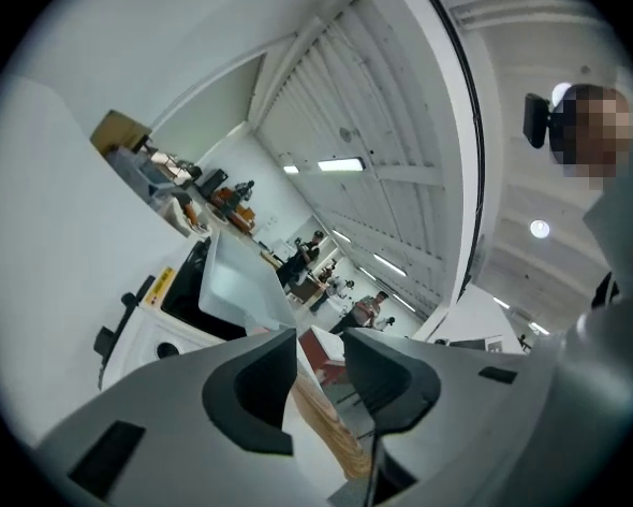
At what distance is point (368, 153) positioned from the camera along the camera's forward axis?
208.1 cm

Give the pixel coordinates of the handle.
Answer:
(327, 428)

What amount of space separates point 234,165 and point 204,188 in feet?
4.230

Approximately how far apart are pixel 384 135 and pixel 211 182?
5.320 metres

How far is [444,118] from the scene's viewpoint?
781 mm

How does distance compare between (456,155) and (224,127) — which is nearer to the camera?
(456,155)

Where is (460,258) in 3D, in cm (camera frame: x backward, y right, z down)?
(-190.2, 212.1, 9.3)

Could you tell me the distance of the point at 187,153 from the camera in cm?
258.6

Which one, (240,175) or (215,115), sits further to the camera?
(240,175)

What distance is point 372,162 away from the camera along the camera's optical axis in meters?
2.197

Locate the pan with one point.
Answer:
(237, 284)

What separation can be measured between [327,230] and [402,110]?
5.469 meters

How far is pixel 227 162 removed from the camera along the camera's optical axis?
473.7cm

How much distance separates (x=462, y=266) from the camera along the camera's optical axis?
2.198 m

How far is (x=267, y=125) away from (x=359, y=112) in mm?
3680

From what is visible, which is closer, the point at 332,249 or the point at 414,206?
the point at 414,206

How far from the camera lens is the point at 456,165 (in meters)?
1.011

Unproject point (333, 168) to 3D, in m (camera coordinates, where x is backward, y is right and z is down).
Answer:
(-2.573, 0.281, -1.475)

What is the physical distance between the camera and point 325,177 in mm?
3995
